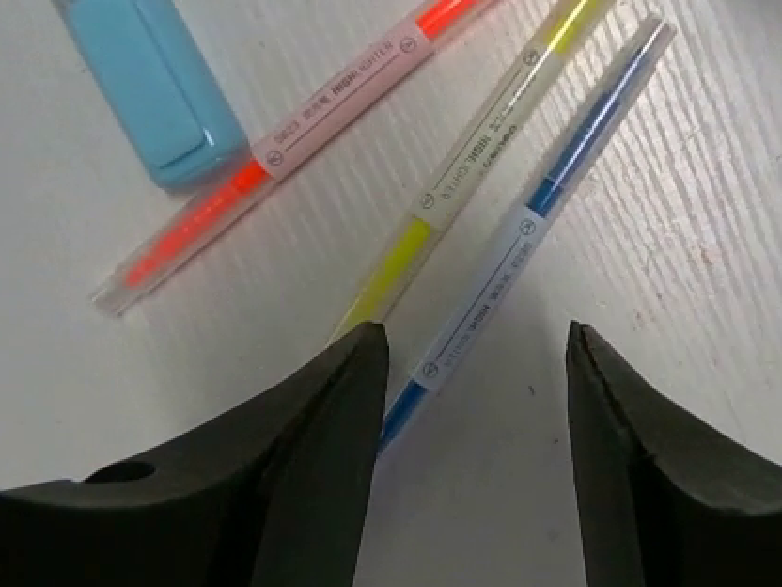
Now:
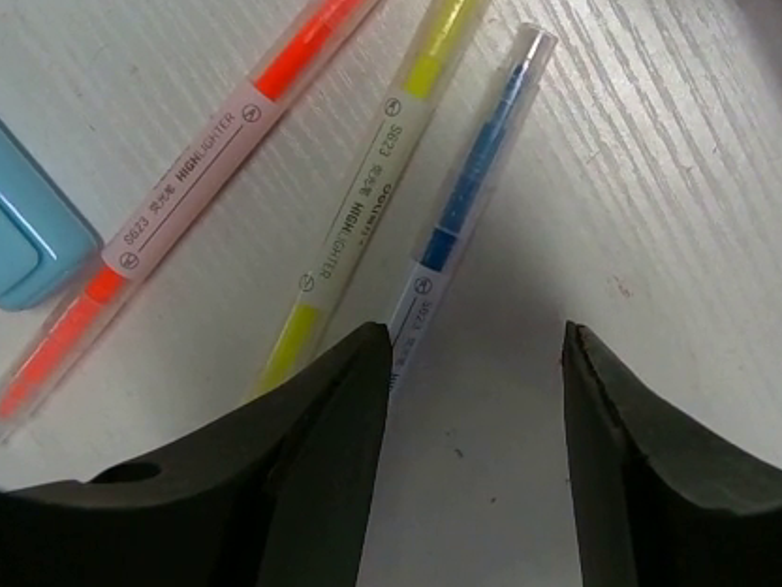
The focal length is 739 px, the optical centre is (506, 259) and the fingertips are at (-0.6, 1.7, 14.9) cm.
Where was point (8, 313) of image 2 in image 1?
[158, 188]
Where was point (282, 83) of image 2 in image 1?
[438, 25]
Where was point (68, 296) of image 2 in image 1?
[214, 184]
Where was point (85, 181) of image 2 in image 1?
[245, 88]
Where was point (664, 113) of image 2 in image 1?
[761, 105]
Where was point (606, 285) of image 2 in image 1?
[690, 252]
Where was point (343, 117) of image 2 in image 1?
[480, 67]
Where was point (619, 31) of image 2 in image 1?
[731, 28]
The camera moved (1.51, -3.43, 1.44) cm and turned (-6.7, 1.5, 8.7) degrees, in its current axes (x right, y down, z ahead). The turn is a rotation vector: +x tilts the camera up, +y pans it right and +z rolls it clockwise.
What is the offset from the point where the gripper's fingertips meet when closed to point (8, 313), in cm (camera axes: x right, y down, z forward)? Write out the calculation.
Same point in image 1: (158, 188)
Lens distortion: small
Without the rotation = (158, 188) rotated by (6.7, -1.5, -8.7) degrees = (115, 155)
Disparity in y = 155 − 313 = -158 px
Pixels from centre = 155 − 259 = -104 px
Depth = (focal length × move down − pixels from centre × move ahead) / disparity = (739 × (-3.43) − (-104) × 1.44) / (-158) = (-2534.77 − (-149.76)) / (-158) = -2385.01 / (-158) = 15.1 cm
Right of the camera = (x − centre x) × depth / focal length = (8 − 506) × 15.1 / 739 = -10.2 cm
Down from the camera = (y − centre y) × depth / focal length = (313 − 259) × 15.1 / 739 = 1.1 cm
From the fingertips = (right, down, depth) − fingertips = (-10.2, 1.1, 15.1) − (-0.6, 1.7, 14.9) = (-9.6, -0.6, 0.2) cm
Between the fingers? no
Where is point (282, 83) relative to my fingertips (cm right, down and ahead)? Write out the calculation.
Same point in image 1: (438, 25)
Lens distortion: small
Without the rotation = (438, 25) rotated by (6.7, -1.5, -8.7) degrees = (372, -59)
Disparity in y = -59 − 83 = -142 px
Pixels from centre = -59 − 259 = -318 px
Depth = (focal length × move down − pixels from centre × move ahead) / disparity = (739 × (-3.43) − (-318) × 1.44) / (-142) = (-2534.77 − (-457.92)) / (-142) = -2076.85 / (-142) = 14.6 cm
Right of the camera = (x − centre x) × depth / focal length = (282 − 506) × 14.6 / 739 = -4.4 cm
Down from the camera = (y − centre y) × depth / focal length = (83 − 259) × 14.6 / 739 = -3.5 cm
From the fingertips = (right, down, depth) − fingertips = (-4.4, -3.5, 14.6) − (-0.6, 1.7, 14.9) = (-3.8, -5.2, -0.3) cm
Between the fingers? no
